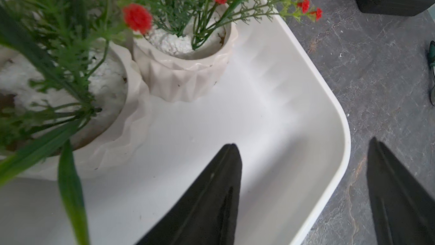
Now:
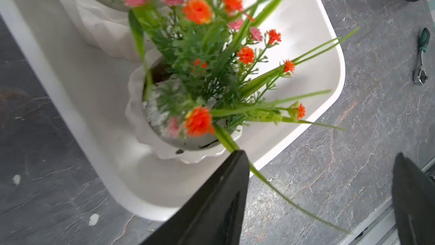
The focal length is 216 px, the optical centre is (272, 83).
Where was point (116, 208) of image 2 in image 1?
out of view
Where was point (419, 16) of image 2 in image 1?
[422, 29]
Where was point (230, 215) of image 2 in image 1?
on the gripper
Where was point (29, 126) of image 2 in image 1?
out of view
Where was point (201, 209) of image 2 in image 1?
on the gripper
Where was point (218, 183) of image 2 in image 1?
on the gripper
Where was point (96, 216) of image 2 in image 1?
out of view
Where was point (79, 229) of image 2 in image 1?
out of view
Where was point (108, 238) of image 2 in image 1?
out of view
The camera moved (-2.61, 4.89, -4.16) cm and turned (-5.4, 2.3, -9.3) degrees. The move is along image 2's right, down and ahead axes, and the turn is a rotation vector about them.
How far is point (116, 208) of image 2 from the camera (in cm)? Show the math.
In image 1: out of view, so can't triangulate
Depth by eye ≈ 17.7 cm
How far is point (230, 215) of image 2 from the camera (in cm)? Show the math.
In image 1: it moves with the camera, so can't triangulate
Depth by eye ≈ 8.1 cm
